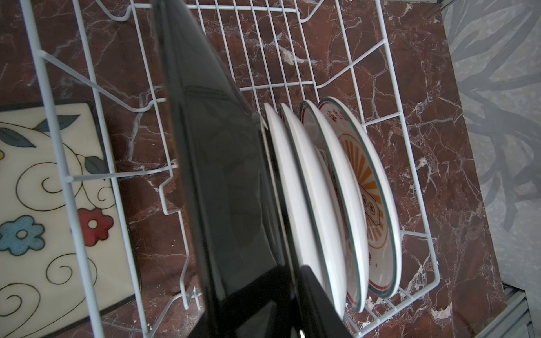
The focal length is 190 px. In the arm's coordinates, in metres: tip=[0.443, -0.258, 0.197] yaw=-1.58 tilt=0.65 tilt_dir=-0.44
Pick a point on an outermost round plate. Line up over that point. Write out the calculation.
Outermost round plate: pixel (378, 201)
Spot straight below the gripper: (268, 278)
Gap right in the picture: about 0.089 m
Gap up in the picture: about 0.034 m
Picture right, in the arm's axes = (cos(yaw), sin(yaw)) = (cos(-1.58), sin(-1.58)) = (-0.009, -1.000)
Picture up, in the arm's axes = (-sin(yaw), cos(yaw)) = (1.000, -0.009)
Move = gap right * picture right + gap up * picture up = 0.089 * (-0.009, -1.000) + 0.034 * (1.000, -0.009) = (0.033, -0.089) m
Goal = tip + move = (0.443, -0.258) + (0.033, -0.089) = (0.476, -0.347) m
Distance to move = sqrt(0.033^2 + (-0.089)^2) = 0.095 m
Lined up before moving (within 0.02 m)? 0.095 >= 0.02, so no
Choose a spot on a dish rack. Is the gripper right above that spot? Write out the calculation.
Dish rack: pixel (66, 178)
Spot straight below the gripper: (268, 278)
Gap right in the picture: about -0.121 m
Gap up in the picture: about 0.049 m
Picture right, in the arm's axes = (cos(yaw), sin(yaw)) = (cos(-1.58), sin(-1.58)) = (-0.009, -1.000)
Picture up, in the arm's axes = (-sin(yaw), cos(yaw)) = (1.000, -0.009)
Move = gap right * picture right + gap up * picture up = -0.121 * (-0.009, -1.000) + 0.049 * (1.000, -0.009) = (0.050, 0.121) m
Goal = tip + move = (0.443, -0.258) + (0.050, 0.121) = (0.493, -0.137) m
Distance to move = sqrt(0.050^2 + 0.121^2) = 0.131 m
Lined up (within 0.02 m)? 0.131 >= 0.02, so no
